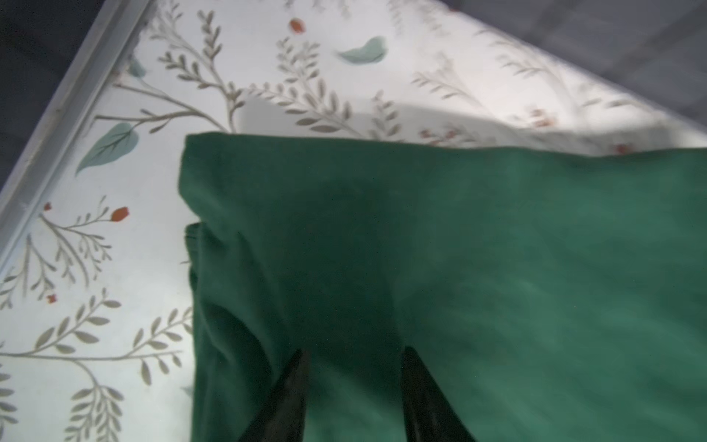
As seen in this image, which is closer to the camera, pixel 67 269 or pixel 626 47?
pixel 67 269

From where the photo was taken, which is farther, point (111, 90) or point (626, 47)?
point (626, 47)

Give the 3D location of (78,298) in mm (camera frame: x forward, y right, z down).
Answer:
(113, -126, 33)

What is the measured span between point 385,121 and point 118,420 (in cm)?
18.0

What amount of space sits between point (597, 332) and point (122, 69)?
0.248m

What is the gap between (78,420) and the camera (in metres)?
0.109

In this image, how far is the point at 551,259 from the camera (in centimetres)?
10.9

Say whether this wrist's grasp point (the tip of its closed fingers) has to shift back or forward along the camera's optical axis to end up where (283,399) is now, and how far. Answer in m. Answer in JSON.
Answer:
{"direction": "back", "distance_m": 0.025}

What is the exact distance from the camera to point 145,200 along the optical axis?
119 millimetres

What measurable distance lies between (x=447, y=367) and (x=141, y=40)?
0.672 ft

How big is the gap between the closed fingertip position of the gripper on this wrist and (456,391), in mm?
44

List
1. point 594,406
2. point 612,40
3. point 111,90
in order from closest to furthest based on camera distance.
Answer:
point 594,406 → point 111,90 → point 612,40

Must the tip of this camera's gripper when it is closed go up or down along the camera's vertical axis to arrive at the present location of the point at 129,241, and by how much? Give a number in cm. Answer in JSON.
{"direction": "up", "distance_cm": 4.2}

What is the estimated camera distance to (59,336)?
11.1 cm

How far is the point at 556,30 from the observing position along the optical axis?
0.145 meters

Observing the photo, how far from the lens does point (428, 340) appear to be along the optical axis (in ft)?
0.337

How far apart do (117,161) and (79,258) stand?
0.045 meters

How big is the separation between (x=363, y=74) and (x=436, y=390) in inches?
5.25

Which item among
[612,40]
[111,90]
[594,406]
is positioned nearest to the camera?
[594,406]

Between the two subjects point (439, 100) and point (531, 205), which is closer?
point (531, 205)

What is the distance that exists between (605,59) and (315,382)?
0.231m

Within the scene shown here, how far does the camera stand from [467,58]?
0.135 metres

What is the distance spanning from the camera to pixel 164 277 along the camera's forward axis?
0.381 feet

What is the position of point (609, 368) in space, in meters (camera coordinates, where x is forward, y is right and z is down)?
(0.103, 0.107, 0.058)

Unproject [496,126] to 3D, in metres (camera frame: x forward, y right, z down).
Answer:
(0.132, 0.076, -0.047)

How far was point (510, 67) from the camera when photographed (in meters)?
0.136

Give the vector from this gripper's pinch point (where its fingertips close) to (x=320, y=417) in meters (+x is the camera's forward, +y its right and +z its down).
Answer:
(0.003, -0.012, 0.022)
